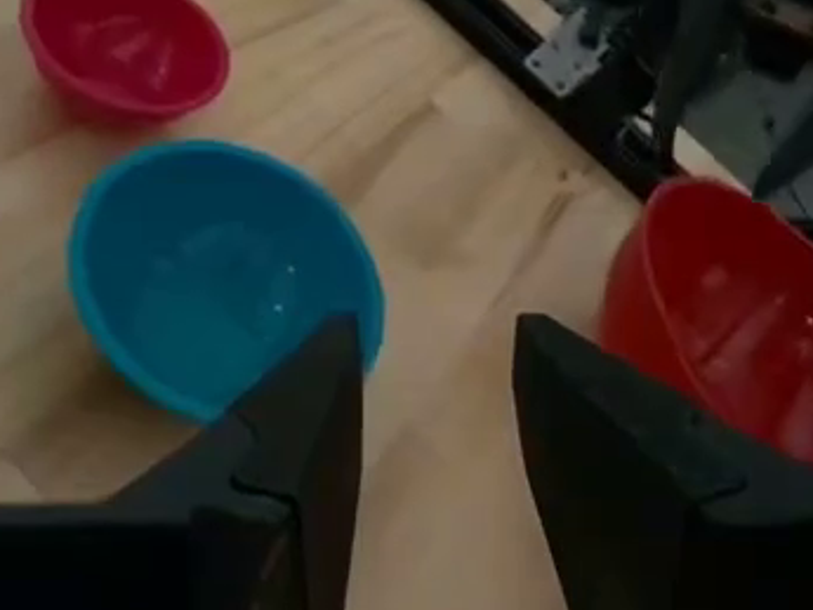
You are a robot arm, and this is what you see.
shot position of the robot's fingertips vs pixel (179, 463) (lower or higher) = Higher
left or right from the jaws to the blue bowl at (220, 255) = Left
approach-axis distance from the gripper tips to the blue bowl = 0.285 metres
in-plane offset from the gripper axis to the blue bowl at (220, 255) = 0.098 metres left, 0.104 metres down
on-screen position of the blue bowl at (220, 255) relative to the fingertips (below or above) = Above
